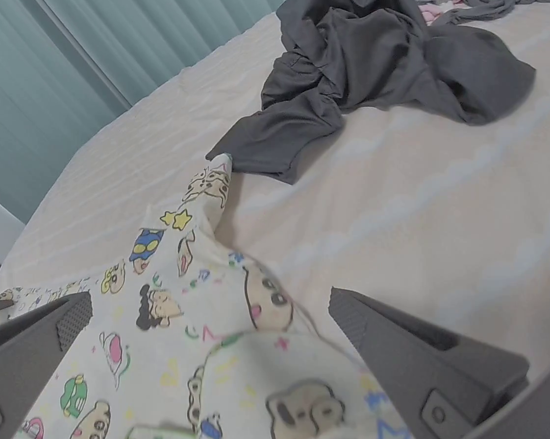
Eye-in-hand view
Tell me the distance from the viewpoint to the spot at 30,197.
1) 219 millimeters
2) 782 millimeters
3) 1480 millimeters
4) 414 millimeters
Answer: 3)
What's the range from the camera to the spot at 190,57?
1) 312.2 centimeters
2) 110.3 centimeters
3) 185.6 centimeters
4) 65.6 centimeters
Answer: 2)
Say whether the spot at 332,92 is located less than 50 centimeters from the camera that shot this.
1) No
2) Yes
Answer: 2)
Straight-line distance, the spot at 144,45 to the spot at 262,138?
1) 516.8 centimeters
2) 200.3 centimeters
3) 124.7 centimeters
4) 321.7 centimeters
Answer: 3)
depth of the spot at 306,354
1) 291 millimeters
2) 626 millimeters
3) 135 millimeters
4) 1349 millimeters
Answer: 3)
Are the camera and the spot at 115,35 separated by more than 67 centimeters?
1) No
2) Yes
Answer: 2)
